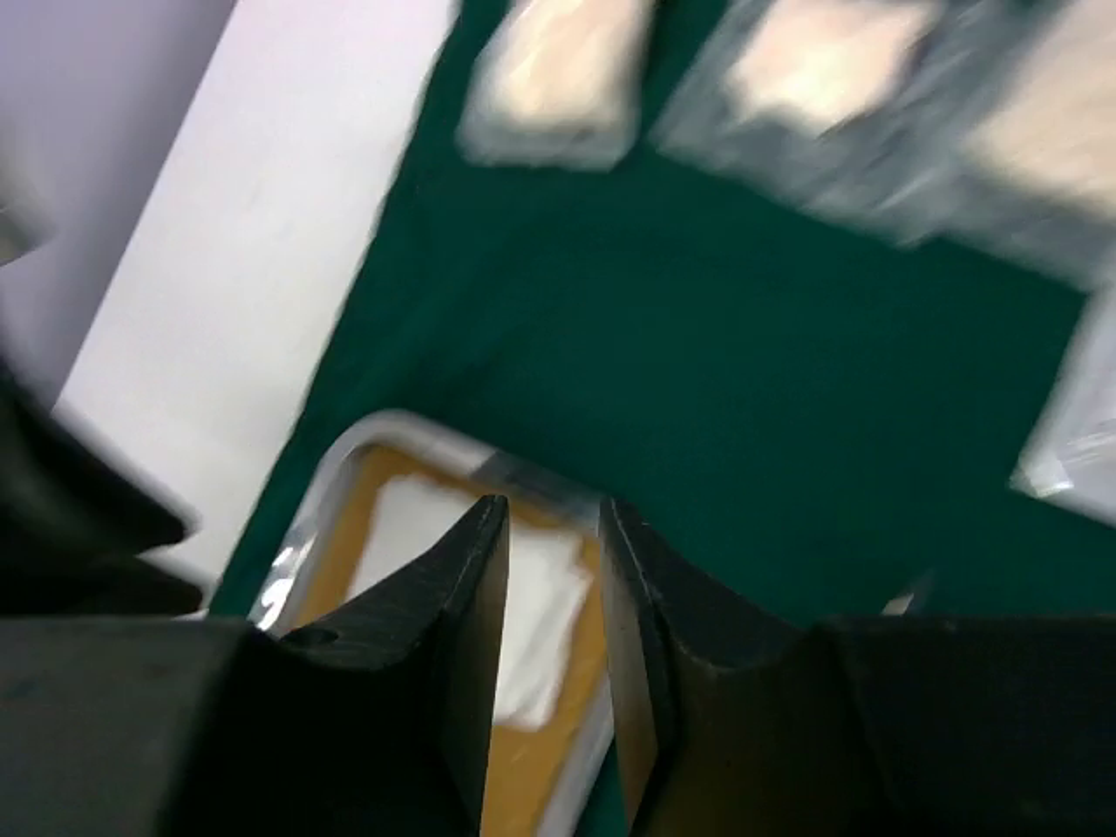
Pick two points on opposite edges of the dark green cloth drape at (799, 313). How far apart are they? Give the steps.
Real span ~ 33.2 cm
Opposite edges: (346, 305), (1076, 318)
Span in pixels = sqrt((1076 - 346)**2 + (318 - 305)**2) = 730 px
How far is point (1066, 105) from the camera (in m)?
0.259
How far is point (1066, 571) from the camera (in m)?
0.235
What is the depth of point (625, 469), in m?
0.303
